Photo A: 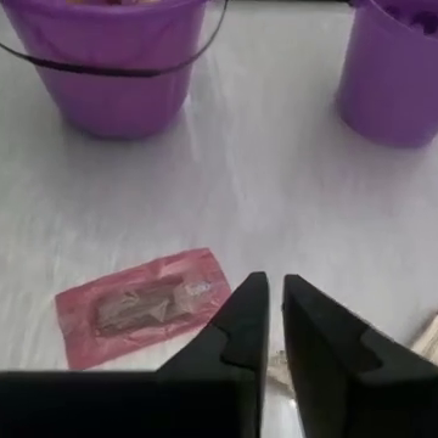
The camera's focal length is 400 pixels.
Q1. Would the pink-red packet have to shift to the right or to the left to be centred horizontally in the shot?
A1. right

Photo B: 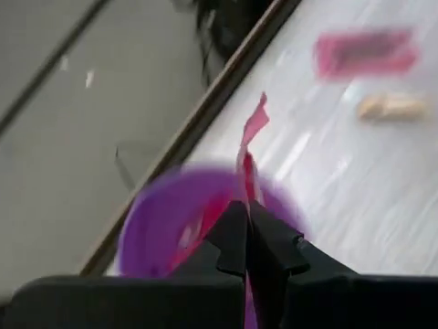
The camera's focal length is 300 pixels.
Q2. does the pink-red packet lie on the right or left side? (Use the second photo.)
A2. right

